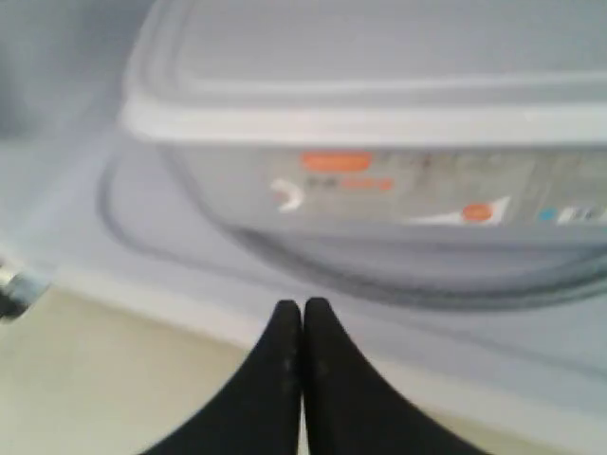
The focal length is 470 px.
> Estimate how far the container located at (x=379, y=95) lies from point (x=331, y=101) in the physical scene.
~0.011 m.
> Estimate how far point (x=141, y=350) lies from point (x=579, y=264) in the physical scene.
~0.172 m.
> Estimate how far point (x=319, y=345) lies from point (x=503, y=333) in the physical scene.
~0.076 m.
> Estimate how far point (x=433, y=325) lies from point (x=233, y=299) in the physical scene.
~0.066 m.
